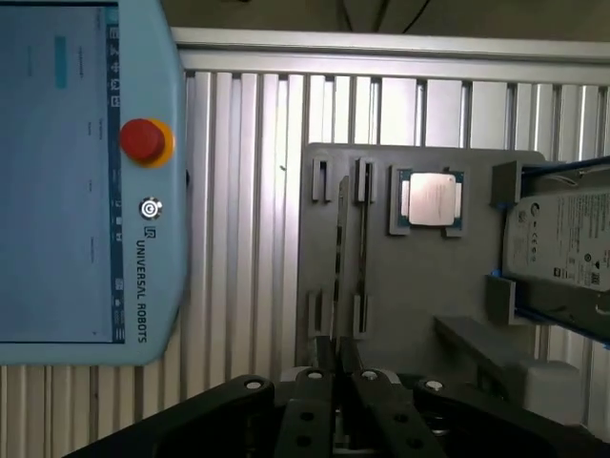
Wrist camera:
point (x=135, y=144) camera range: 26 centimetres.
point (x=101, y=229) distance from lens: 29 centimetres.
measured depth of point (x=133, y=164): 28 centimetres.
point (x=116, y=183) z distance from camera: 29 centimetres.
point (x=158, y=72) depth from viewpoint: 28 centimetres.
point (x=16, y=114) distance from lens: 29 centimetres.
